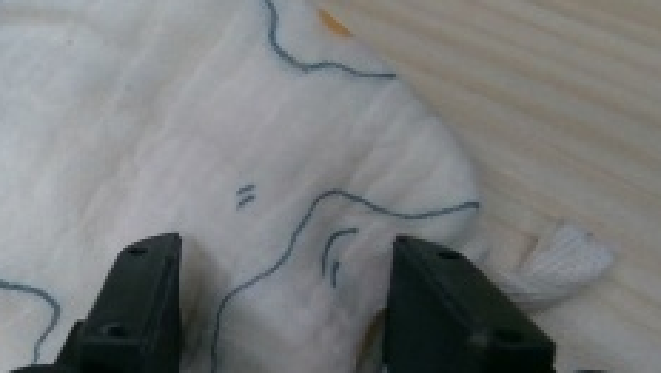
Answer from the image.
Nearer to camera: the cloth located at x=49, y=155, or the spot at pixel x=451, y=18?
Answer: the cloth located at x=49, y=155
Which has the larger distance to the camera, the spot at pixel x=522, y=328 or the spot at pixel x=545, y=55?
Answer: the spot at pixel x=545, y=55
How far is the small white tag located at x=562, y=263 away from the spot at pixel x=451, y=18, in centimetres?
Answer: roughly 5.7 cm
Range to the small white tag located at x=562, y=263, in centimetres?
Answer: roughly 12.1 cm
